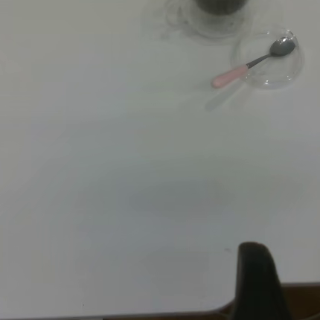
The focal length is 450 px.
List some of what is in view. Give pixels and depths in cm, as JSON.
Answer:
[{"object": "spoon", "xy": [251, 64], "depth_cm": 56.8}]

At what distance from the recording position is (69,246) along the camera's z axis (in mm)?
479

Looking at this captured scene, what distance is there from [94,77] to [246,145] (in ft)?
0.68

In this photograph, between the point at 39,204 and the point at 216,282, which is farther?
the point at 39,204

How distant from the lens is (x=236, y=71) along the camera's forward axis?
562 millimetres

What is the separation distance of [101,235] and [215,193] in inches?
5.14

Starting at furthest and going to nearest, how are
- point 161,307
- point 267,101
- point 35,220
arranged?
point 267,101 > point 35,220 > point 161,307

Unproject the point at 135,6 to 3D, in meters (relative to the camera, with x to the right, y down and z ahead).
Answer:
(-0.032, -0.206, 0.625)

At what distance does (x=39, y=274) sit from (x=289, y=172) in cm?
28.8

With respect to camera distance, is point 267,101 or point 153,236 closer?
point 153,236

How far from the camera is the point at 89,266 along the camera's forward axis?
468mm

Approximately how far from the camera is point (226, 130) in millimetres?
532

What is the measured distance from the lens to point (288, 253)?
462 mm

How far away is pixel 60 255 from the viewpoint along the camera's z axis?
18.70 inches

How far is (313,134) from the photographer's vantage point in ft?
1.72

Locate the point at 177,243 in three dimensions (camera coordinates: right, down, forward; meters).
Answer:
(0.018, 0.088, 0.473)

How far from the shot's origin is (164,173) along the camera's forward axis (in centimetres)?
51.1

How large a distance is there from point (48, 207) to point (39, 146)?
7.8 cm
